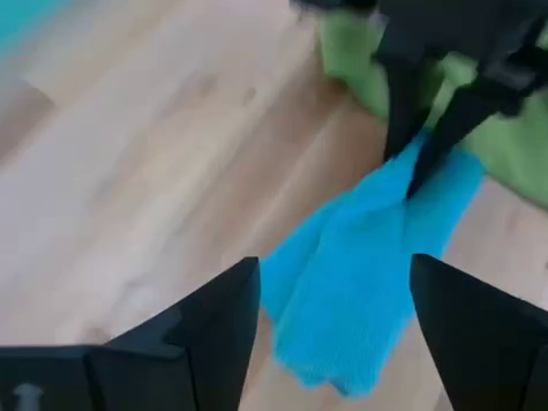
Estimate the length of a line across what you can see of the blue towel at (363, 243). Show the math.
True span ≈ 13.7 cm
Endpoints: (292, 371), (421, 142)
Apparent span = √((421 − 292)² + (371 − 142)²) = 263 px
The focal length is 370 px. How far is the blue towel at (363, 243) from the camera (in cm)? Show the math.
Depth = focal length × true span ÷ apparent span = 370 × 13.7 ÷ 263 = 19.3 cm
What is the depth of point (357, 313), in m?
0.18
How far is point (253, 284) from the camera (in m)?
0.09
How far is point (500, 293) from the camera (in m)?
0.08
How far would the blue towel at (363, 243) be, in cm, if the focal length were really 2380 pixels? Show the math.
Depth = focal length × true span ÷ apparent span = 2380 × 13.7 ÷ 263 = 124.0 cm
